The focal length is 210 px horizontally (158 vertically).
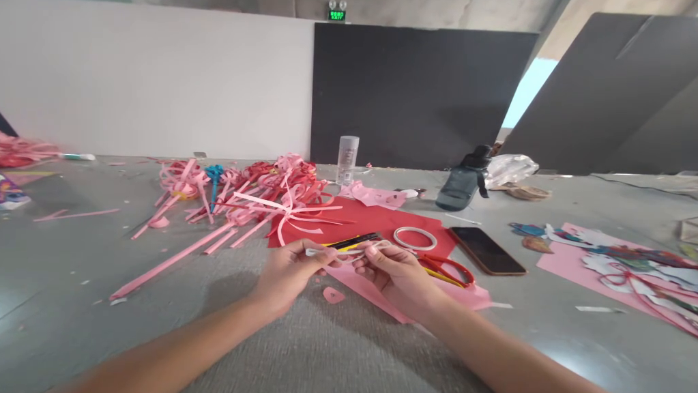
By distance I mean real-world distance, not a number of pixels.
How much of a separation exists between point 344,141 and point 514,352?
648 mm

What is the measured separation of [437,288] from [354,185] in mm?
537

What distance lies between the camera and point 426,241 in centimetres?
47.9

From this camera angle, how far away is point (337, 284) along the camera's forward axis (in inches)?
13.45

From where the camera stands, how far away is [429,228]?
1.740 feet

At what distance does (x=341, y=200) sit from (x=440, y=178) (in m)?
0.477

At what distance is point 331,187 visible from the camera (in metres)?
0.743

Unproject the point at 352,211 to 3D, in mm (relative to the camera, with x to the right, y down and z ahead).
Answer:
(6, 55, 574)

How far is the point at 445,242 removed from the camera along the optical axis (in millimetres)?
486

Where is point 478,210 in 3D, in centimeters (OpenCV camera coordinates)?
(37.6, 5.8, 66.1)

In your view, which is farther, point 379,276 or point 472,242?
point 472,242

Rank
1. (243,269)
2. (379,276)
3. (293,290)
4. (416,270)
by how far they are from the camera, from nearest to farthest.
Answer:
(293,290) → (416,270) → (379,276) → (243,269)

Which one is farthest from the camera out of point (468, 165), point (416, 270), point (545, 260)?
point (468, 165)

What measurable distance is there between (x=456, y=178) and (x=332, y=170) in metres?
0.455

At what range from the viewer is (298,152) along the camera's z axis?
0.931 m

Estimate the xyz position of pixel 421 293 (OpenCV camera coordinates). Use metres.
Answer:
(0.087, 0.154, 0.252)

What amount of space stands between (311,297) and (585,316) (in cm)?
42.7

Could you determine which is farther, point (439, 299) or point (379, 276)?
point (379, 276)

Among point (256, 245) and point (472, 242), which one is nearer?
point (256, 245)

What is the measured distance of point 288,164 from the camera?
697 millimetres

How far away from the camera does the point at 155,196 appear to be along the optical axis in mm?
581

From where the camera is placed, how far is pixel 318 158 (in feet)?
3.309

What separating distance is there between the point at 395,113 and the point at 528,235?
0.920m
